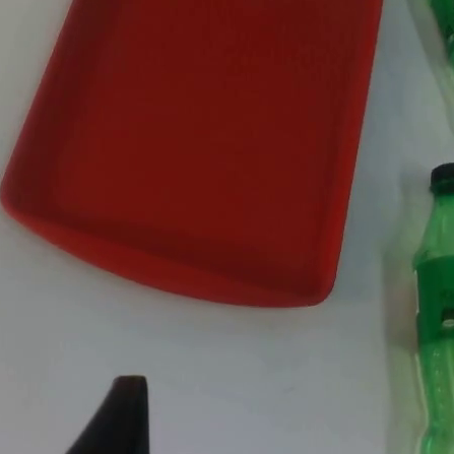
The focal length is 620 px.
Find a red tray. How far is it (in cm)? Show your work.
Position in the image: (185, 154)
Edge pixels: (35, 101), (354, 156)
Span in pixels = sqrt((354 - 35)**2 + (156 - 101)**2) = 324 px
Actual span ~ 26.1 cm
Distance from the camera = focal length * actual span / span in pixels = 620 * 26.1 / 324 = 49.9 cm
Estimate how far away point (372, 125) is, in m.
0.538
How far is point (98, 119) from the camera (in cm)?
49.2
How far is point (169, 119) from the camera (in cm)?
50.3
